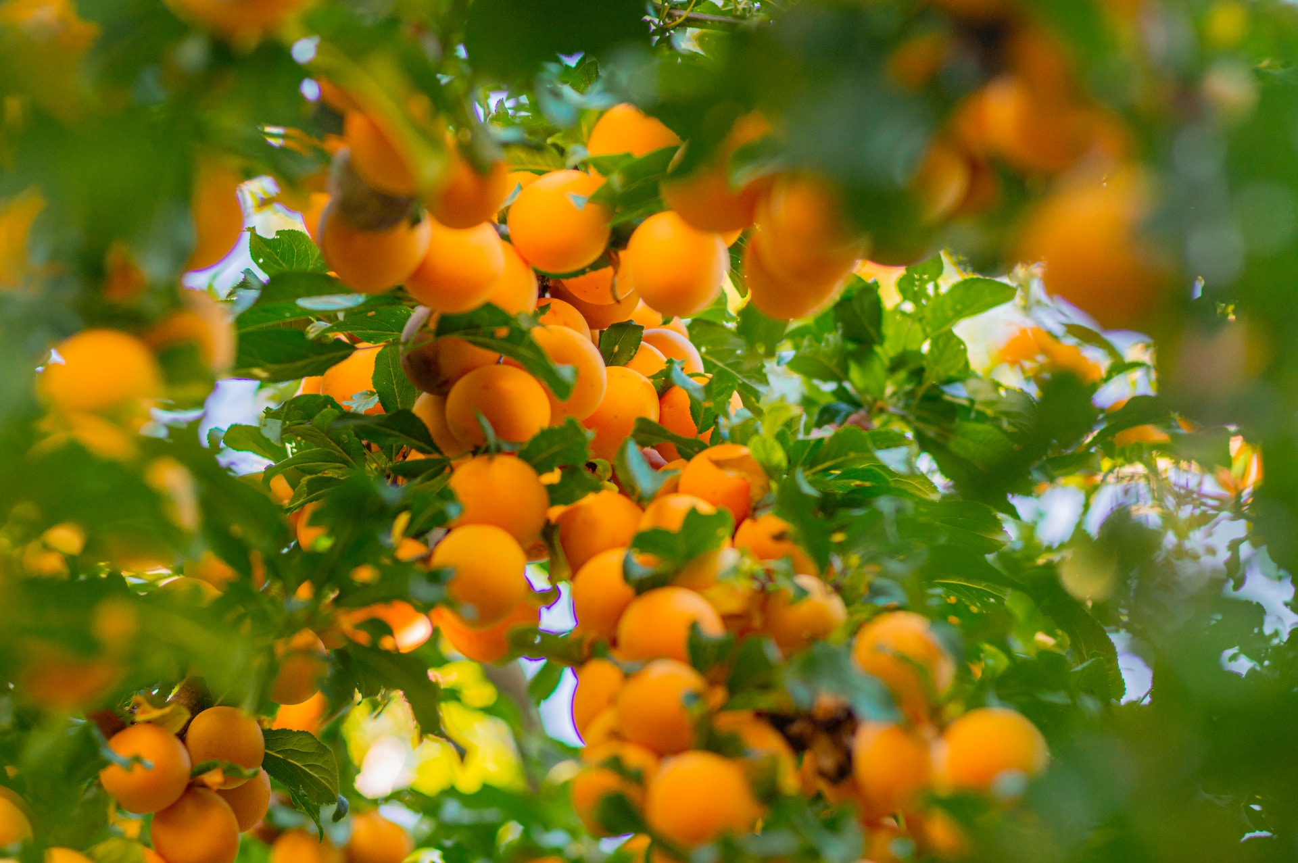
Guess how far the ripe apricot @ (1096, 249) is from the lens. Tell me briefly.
The ripe apricot @ (1096, 249) is at a depth of 0.289 meters.
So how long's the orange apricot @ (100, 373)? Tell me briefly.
Judging from the image, the orange apricot @ (100, 373) is about 0.028 meters long.
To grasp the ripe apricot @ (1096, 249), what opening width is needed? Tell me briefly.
The ripe apricot @ (1096, 249) is approximately 0.033 meters in width.
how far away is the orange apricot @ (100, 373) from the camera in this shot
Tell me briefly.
The depth of the orange apricot @ (100, 373) is 0.332 meters.
